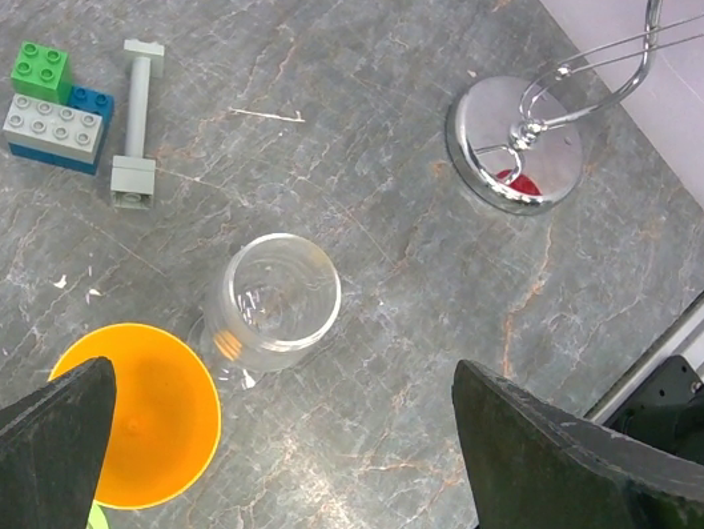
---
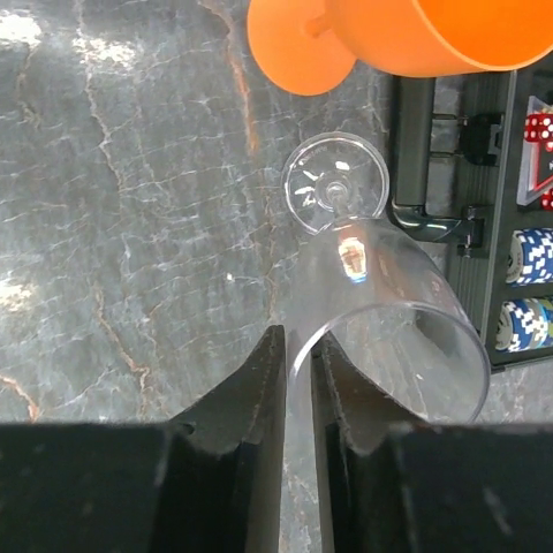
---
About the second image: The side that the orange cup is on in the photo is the right.
